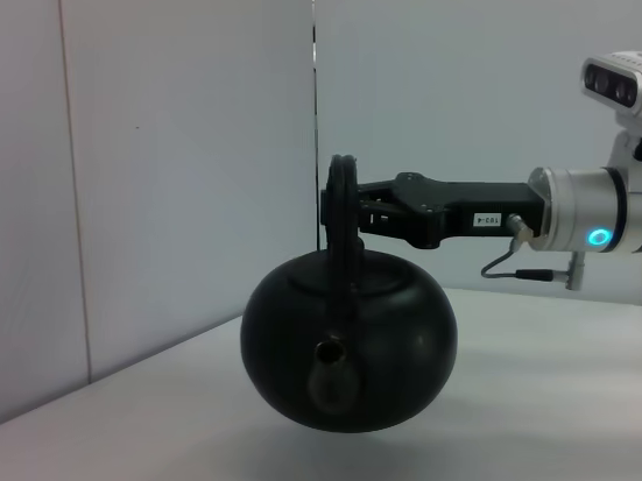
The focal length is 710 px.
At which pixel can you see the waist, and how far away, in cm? Not in frame.
what is the distance from camera to pixel 267,100 minus the distance to pixel 180,466 39.3 cm.
Find a light panelled wall and give the pixel. 171,195
